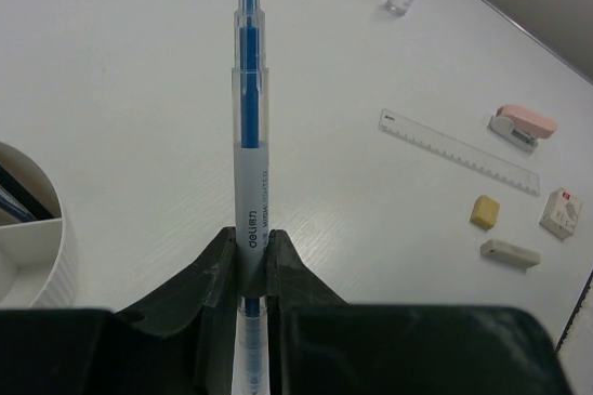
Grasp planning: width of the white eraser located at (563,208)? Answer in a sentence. To fit around the white eraser located at (563,208), the fingers should spread 3.5 centimeters.
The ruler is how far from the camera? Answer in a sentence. The camera sees the ruler at a depth of 49.6 centimeters.
